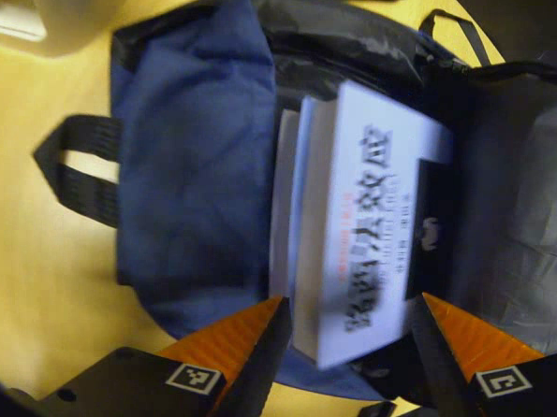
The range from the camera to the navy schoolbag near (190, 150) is 16.6 cm.
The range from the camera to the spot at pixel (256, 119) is 17.7 cm.
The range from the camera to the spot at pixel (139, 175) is 15.8 cm.
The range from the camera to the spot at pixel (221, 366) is 8.5 cm.
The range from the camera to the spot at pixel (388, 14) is 24.2 cm.
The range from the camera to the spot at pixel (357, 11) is 15.0 cm.
